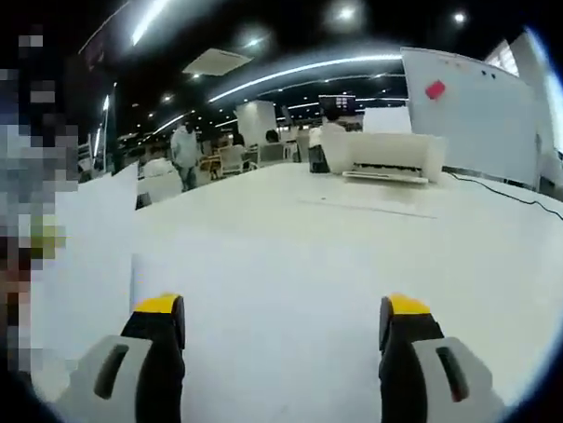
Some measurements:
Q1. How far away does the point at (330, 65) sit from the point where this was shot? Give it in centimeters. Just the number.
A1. 334

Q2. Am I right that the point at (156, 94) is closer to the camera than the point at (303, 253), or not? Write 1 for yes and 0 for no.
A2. 0

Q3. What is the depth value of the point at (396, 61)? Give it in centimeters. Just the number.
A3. 271

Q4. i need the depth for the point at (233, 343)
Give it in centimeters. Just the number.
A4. 12

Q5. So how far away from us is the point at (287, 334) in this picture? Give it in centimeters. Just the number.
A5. 12

